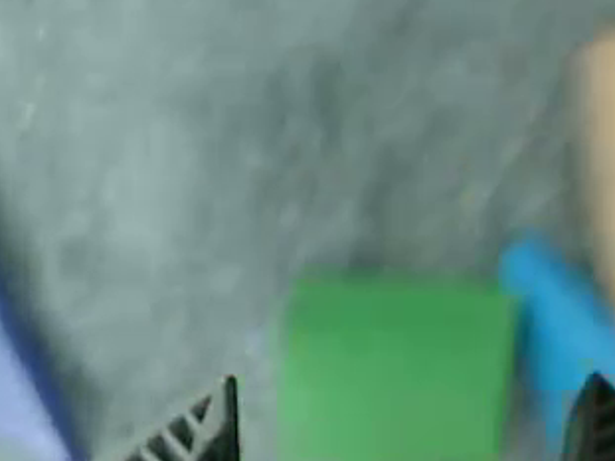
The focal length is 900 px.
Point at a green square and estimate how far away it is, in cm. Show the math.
Location: (394, 382)
Edge pixels: (282, 379), (509, 388)
Size in the image = √((509 − 282)² + (388 − 379)²) = 227 px
Actual size ≈ 3.2 cm
Distance from the camera = focal length × actual size ÷ size in the image = 900 × 3.2 ÷ 227 = 12.7 cm
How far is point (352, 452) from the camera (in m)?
0.128
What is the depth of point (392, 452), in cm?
12.8
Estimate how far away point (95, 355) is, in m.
0.135
